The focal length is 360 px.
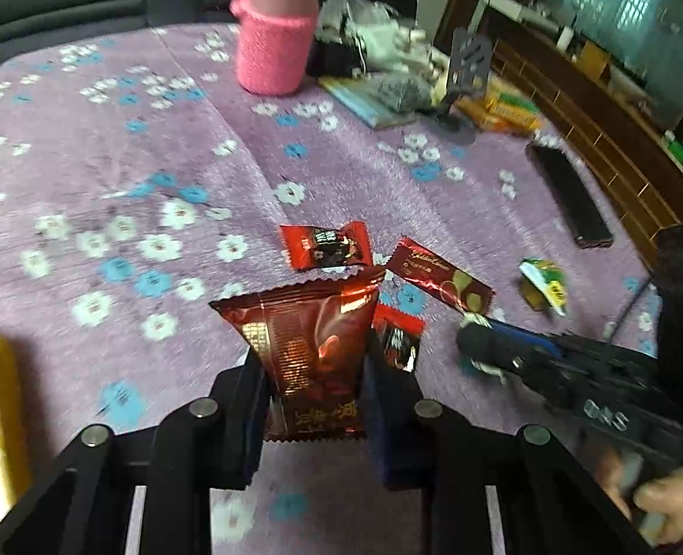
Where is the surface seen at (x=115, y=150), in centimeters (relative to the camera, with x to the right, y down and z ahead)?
(-19.2, -10.7, 25.3)

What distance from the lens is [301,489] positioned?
164 millimetres

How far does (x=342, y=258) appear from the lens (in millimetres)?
243

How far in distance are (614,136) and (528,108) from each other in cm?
59.9

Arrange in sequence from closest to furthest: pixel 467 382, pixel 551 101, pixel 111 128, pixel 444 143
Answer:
1. pixel 467 382
2. pixel 111 128
3. pixel 444 143
4. pixel 551 101

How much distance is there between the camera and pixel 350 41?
0.368 meters

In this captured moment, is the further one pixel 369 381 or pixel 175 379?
pixel 175 379

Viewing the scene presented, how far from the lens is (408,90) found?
0.362 metres

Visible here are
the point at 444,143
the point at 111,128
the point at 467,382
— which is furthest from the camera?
the point at 444,143

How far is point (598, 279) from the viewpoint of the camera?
1.042ft

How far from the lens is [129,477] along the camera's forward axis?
0.063 metres

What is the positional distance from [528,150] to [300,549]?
473 mm

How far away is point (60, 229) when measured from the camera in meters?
0.178

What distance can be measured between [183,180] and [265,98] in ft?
0.514

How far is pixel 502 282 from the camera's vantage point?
0.913 ft

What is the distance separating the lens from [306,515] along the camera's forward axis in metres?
0.156

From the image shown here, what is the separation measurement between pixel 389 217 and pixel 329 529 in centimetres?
22.3

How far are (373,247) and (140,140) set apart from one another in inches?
8.64

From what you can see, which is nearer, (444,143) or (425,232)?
(425,232)

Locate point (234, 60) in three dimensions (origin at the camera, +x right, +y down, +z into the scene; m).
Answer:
(-0.127, -0.263, 0.372)

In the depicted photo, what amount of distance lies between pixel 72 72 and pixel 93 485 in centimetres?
48.0

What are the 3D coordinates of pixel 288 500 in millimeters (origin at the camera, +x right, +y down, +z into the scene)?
(-25, 114, 159)

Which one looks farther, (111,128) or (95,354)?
(111,128)
